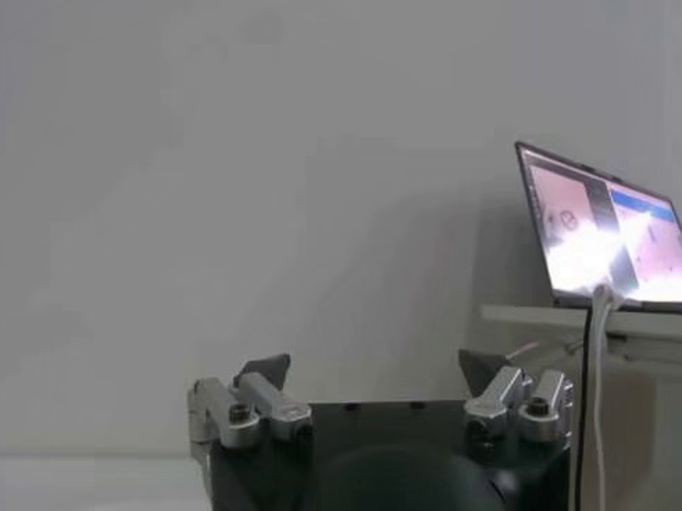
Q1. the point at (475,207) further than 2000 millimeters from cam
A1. no

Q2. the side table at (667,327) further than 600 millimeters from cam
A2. no

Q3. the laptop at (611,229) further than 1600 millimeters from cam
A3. no

